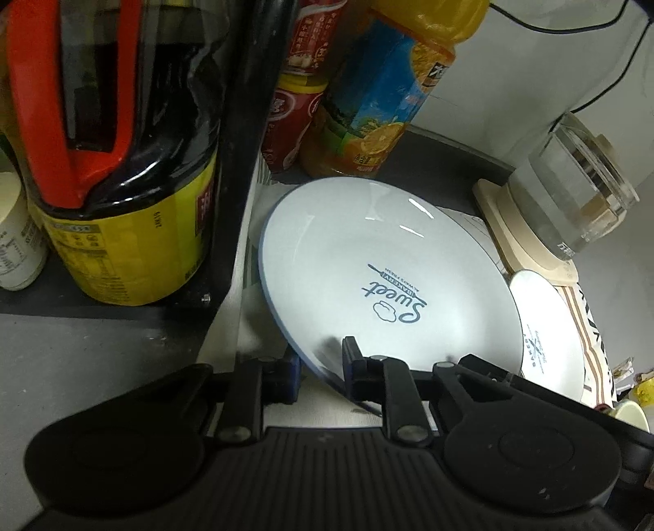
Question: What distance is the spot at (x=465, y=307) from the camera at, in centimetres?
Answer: It's 21.5 centimetres away.

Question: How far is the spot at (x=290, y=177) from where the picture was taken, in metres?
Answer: Around 0.272 metres.

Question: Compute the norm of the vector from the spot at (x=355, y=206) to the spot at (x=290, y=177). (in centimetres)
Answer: That's roughly 8.0 centimetres.

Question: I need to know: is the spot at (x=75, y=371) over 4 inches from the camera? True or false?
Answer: true

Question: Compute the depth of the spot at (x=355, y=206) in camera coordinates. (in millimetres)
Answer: 228 millimetres or so.

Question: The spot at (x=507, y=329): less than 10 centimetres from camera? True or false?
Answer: false

